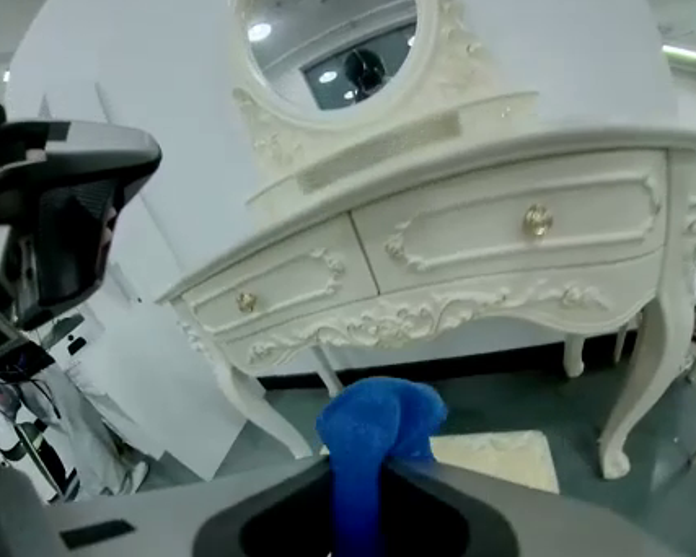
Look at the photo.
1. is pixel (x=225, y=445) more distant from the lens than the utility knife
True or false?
Utility knife not found.
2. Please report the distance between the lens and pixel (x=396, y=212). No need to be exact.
29 cm.
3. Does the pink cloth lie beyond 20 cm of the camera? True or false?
No pink cloth in view.
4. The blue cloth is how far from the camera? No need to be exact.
9 cm.
